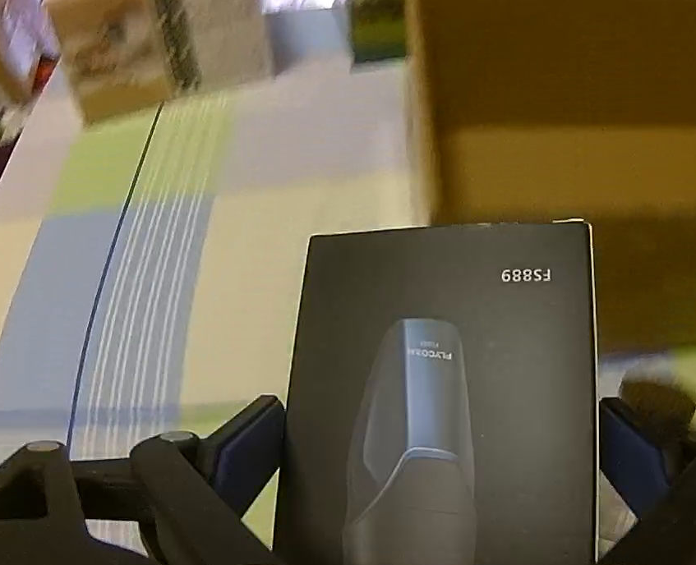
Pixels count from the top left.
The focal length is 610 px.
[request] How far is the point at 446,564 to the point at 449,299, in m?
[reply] They're about 0.064m apart.
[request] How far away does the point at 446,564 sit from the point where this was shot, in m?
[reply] Roughly 0.115m.
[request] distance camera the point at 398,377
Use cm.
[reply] Somewhere near 14.0cm.
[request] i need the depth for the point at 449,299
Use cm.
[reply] It's roughly 14.9cm from the lens.
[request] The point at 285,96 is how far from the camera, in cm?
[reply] Roughly 50.9cm.
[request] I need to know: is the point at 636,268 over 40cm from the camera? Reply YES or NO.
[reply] NO
